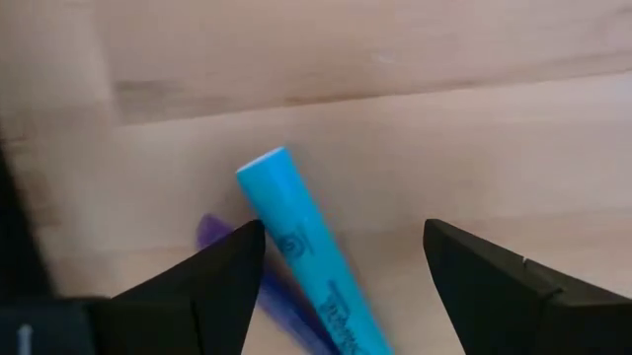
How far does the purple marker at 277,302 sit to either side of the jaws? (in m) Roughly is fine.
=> Left 0.03 metres.
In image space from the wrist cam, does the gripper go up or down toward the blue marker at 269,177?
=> Up.
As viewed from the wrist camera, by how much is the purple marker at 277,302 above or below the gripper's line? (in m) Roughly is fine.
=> Down 0.03 metres.
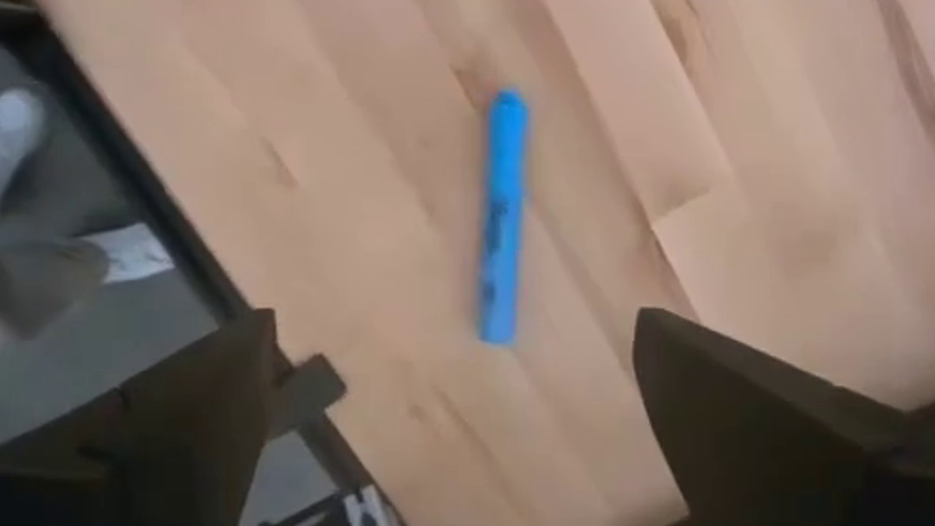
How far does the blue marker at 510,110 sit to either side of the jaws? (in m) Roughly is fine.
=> Right 0.04 metres.
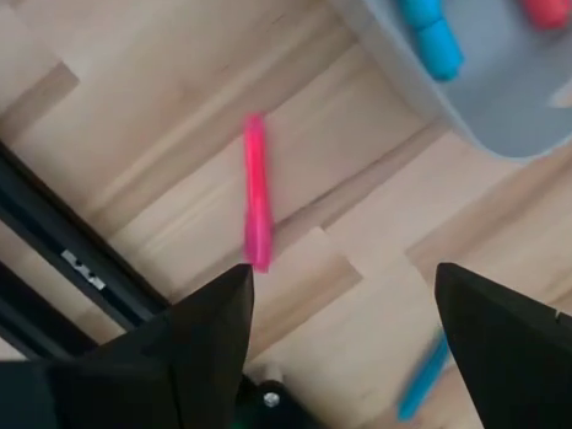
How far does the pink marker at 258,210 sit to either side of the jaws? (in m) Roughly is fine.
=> Left 0.04 metres.
